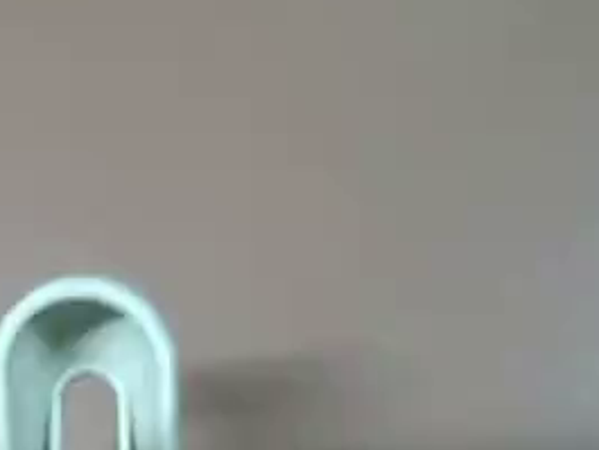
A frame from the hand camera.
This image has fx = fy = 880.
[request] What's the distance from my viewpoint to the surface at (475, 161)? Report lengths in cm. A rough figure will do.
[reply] The camera is 26 cm from the surface at (475, 161).
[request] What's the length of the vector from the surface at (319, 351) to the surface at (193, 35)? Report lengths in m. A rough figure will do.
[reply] I get 0.10 m.
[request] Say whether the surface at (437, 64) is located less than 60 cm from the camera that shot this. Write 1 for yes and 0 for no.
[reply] 1
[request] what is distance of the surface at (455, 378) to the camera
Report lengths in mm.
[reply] Roughly 240 mm from the viewpoint.
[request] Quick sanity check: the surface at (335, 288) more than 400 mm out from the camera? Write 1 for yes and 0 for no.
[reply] 0
